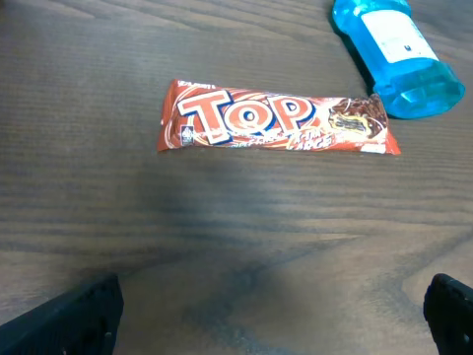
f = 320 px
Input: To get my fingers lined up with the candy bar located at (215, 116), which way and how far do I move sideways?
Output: left by 36 millimetres
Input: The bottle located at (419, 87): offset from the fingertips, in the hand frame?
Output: right by 115 millimetres; up by 27 millimetres; forward by 182 millimetres
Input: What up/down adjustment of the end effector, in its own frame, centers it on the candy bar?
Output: up by 17 millimetres
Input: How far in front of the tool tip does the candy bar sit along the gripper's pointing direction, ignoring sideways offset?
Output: approximately 133 millimetres
